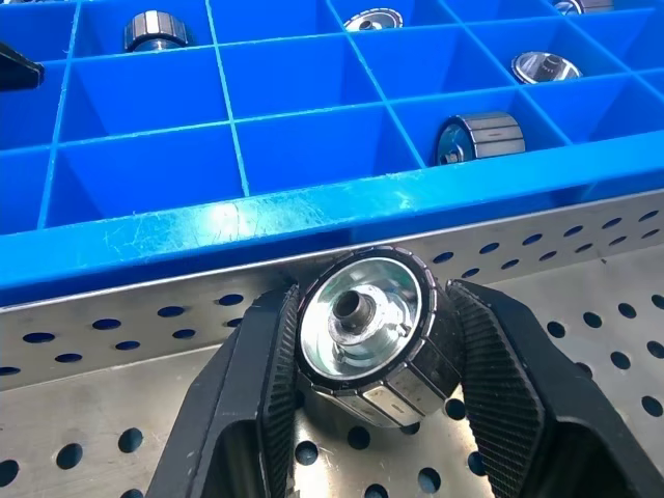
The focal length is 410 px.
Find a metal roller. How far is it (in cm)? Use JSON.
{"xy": [381, 336], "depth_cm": 8.4}
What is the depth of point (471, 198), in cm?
10.2
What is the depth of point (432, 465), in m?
0.120
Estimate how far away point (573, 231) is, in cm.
13.2
